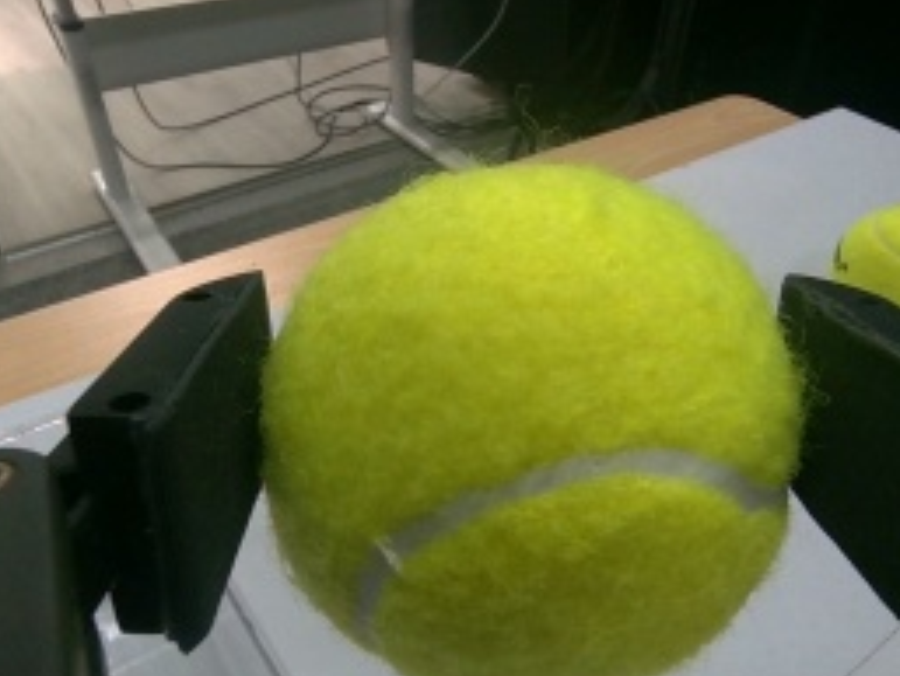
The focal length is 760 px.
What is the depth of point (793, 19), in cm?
134.7
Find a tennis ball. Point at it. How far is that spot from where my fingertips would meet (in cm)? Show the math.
Where the fingertips would meet: pixel (505, 359), depth ≈ 10.8 cm
Tennis ball: pixel (530, 415), depth ≈ 7.8 cm
Ahead = object depth - fingertip depth = 7.8 - 10.8 = -3.0 cm
Right of the fingertips ≈ 0.1 cm
Down from the fingertips ≈ 0.7 cm
Total distance = √(ahead² + right² + down²) = √((-3.0)² + 0.1² + 0.7²) = 3.1 cm
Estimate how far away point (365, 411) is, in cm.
8.5
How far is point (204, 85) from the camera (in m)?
2.320
